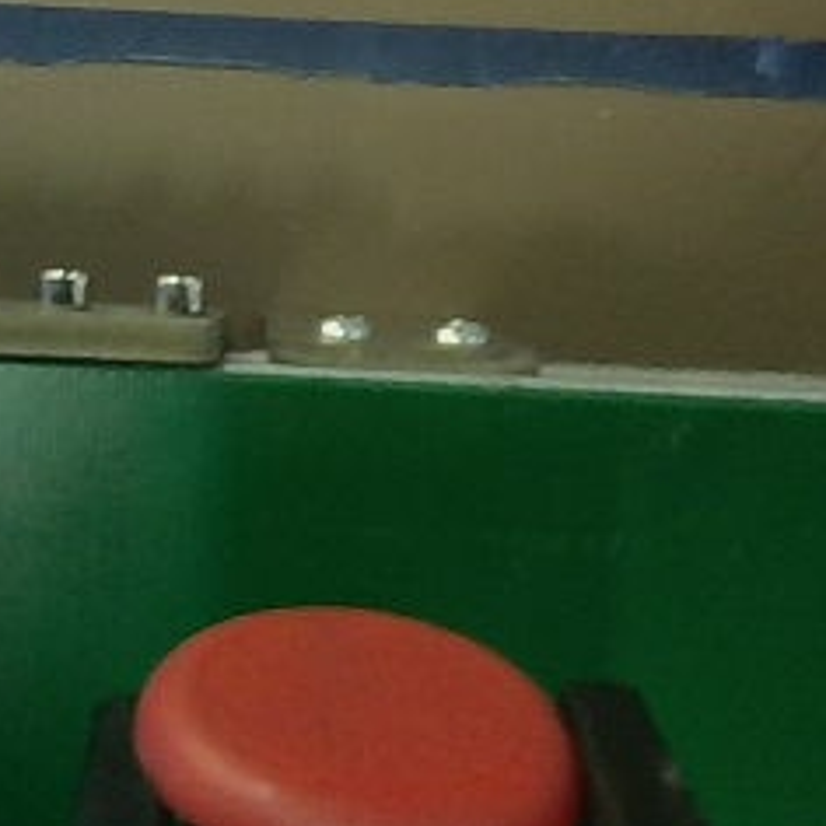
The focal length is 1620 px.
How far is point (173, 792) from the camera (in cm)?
13.3
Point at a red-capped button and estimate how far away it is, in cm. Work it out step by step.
Pixel: (358, 761)
Edges: (141, 759), (572, 759)
Size in the image = 572 - 141 = 431 px
Real size ≈ 3.7 cm
Distance from the camera = focal length × real size / size in the image = 1620 × 3.7 / 431 = 13.9 cm
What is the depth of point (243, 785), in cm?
13.0
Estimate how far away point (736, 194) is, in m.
0.262
